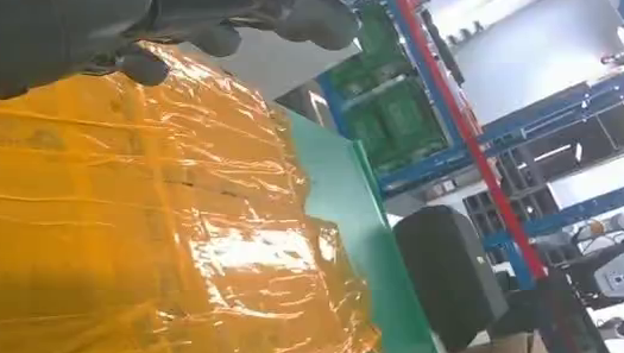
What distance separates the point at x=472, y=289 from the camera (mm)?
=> 829 mm, roughly.
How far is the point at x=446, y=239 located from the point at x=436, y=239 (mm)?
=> About 14 mm, straight-line.
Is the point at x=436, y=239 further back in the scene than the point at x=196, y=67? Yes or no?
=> Yes
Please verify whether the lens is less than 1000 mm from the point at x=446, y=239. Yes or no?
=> Yes
